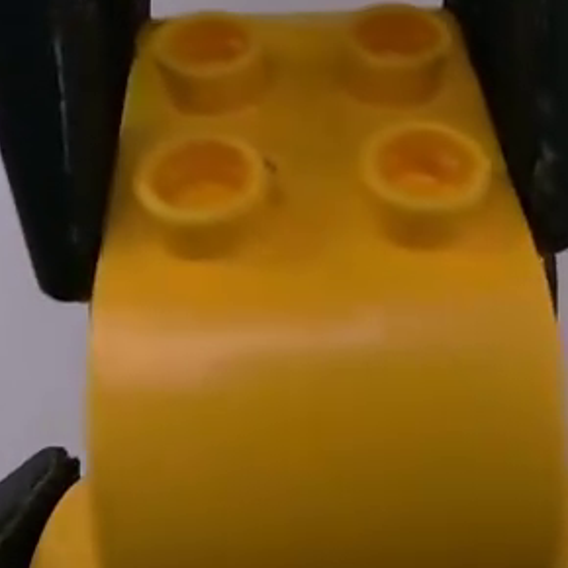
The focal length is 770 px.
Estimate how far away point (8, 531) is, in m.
0.072
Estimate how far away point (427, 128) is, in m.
0.065
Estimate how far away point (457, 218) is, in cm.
6.1
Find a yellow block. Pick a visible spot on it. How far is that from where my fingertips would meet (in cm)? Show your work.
Where the fingertips would meet: at (329, 490), depth ≈ 9.5 cm
Yellow block: at (328, 406), depth ≈ 5.4 cm
Ahead = object depth - fingertip depth = 5.4 - 9.5 = -4.1 cm
Right of the fingertips ≈ 0.0 cm
Down from the fingertips ≈ -2.1 cm
Distance = √(ahead² + right² + down²) = √((-4.1)² + 0.0² + (-2.1)²) = 4.6 cm
